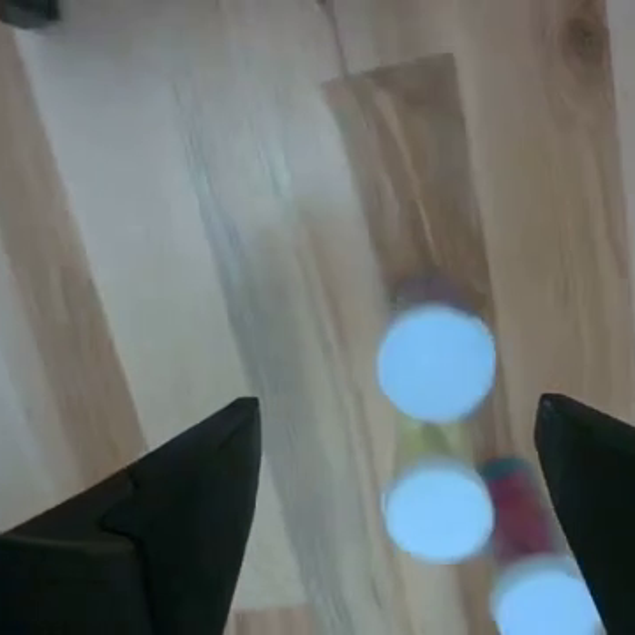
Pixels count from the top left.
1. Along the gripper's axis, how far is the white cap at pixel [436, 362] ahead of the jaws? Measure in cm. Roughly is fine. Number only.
2
